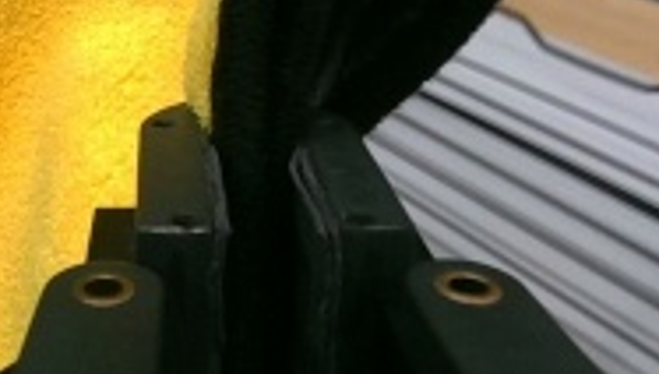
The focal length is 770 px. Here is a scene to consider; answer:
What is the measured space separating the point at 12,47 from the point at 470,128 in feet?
0.926

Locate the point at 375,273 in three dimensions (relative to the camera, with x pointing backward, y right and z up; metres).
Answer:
(-0.078, 0.004, -0.008)

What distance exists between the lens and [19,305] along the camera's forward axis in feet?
0.482

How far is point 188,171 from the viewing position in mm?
85

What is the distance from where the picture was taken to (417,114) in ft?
1.324

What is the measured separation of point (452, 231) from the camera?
13.72 inches

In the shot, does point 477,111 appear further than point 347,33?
Yes

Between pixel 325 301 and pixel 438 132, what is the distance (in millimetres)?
321

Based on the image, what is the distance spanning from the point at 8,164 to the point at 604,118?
1.050 feet

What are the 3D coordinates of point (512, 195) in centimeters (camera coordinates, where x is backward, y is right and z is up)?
(-36.4, 7.8, -0.3)

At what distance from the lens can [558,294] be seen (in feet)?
1.074

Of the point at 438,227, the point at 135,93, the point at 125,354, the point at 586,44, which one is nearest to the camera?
the point at 125,354

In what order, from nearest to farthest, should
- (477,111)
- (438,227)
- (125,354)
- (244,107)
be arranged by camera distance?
(125,354), (244,107), (438,227), (477,111)

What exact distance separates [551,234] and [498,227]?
2.1 centimetres

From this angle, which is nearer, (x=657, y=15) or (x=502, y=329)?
(x=502, y=329)

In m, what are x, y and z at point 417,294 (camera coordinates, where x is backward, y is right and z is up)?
(-0.071, 0.007, -0.009)

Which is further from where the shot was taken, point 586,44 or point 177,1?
point 586,44

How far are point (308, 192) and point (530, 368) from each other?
1.25 inches

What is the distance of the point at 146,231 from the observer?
0.073 m

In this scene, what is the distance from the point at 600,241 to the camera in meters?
0.346

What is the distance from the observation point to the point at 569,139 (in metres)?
0.390

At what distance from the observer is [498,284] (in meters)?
0.074

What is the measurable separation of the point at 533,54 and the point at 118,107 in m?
0.336
